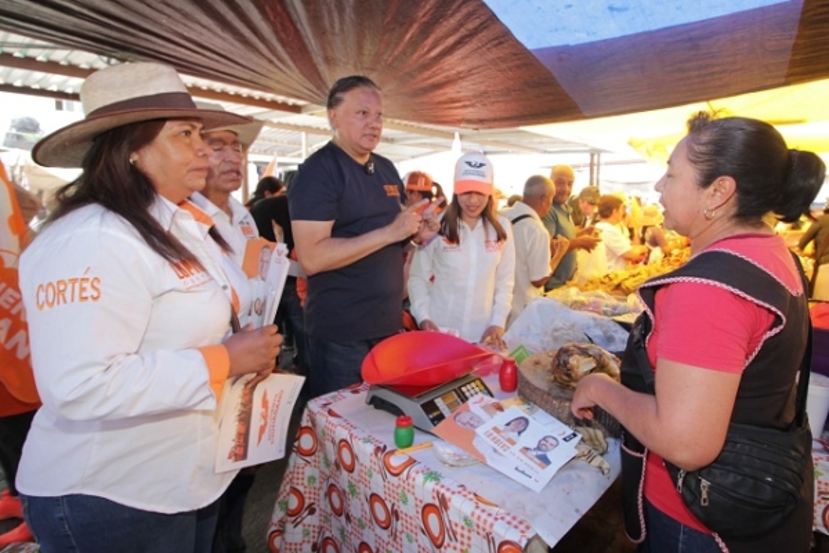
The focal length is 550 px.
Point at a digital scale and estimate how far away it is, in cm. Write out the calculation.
Position in the image: (426, 400)
Edge pixels: (366, 402), (491, 391)
Span in the image = sqrt((491 - 366)^2 + (402 - 391)^2) = 125 px
True span ≈ 29.1 cm
Depth = focal length * true span / span in the image = 550 * 29.1 / 125 = 128.0 cm
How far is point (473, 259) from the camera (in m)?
2.13
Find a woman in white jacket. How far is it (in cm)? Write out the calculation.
Position in the image: (467, 263)
Edge pixels: (460, 336), (478, 154)
Span in the image = sqrt((478 - 460)^2 + (336 - 154)^2) = 183 px
True span ≈ 72.0 cm
Depth = focal length * true span / span in the image = 550 * 72.0 / 183 = 216.4 cm
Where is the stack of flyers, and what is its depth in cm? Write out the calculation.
Position in the image: (511, 438)
Edge pixels: (446, 418), (572, 456)
Span in the image = sqrt((572 - 446)^2 + (456 - 418)^2) = 132 px
True span ≈ 27.9 cm
Depth = focal length * true span / span in the image = 550 * 27.9 / 132 = 116.2 cm
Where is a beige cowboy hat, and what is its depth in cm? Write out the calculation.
Position in the image: (126, 107)
Edge pixels: (35, 145), (248, 118)
Span in the image = sqrt((248 - 35)^2 + (145 - 118)^2) = 215 px
True span ≈ 42.0 cm
Depth = focal length * true span / span in the image = 550 * 42.0 / 215 = 107.4 cm
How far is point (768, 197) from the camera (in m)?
0.95
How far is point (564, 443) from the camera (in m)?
1.16
